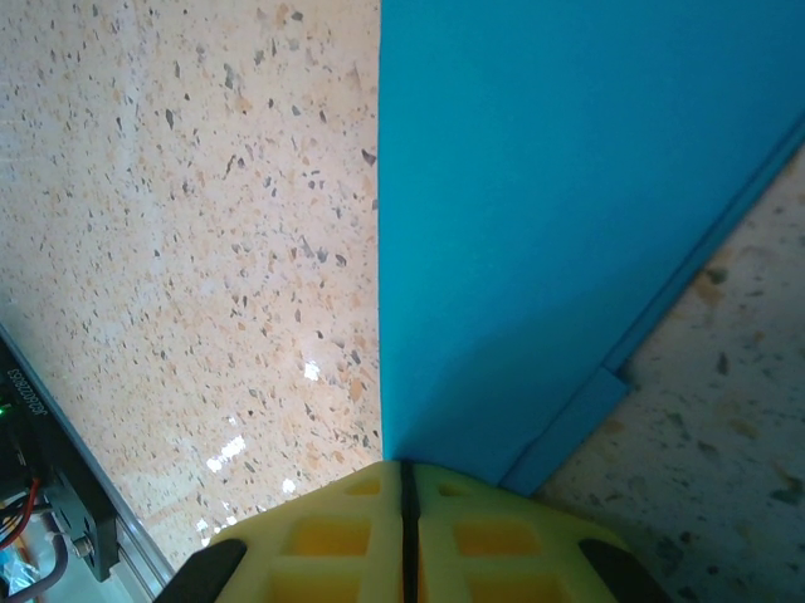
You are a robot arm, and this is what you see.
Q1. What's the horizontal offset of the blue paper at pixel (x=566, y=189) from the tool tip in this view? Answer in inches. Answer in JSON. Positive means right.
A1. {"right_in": 0.7}

